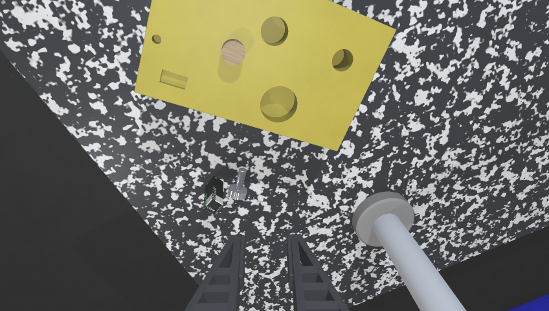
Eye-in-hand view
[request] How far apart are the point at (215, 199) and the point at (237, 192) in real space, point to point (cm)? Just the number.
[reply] 4.2
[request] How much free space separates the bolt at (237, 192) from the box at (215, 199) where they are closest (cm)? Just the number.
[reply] 0.8
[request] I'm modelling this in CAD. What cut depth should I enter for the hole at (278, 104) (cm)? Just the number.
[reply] 1.5
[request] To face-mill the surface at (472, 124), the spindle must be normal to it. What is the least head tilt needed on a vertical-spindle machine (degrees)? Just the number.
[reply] 0
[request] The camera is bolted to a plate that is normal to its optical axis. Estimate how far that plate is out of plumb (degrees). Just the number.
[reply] 62
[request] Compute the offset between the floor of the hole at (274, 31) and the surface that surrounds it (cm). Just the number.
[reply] 1.8
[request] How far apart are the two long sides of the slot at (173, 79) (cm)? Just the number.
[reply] 1.2
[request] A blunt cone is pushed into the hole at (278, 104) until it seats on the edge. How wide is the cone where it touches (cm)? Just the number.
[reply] 3.7
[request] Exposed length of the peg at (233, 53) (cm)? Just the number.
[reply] 1.3
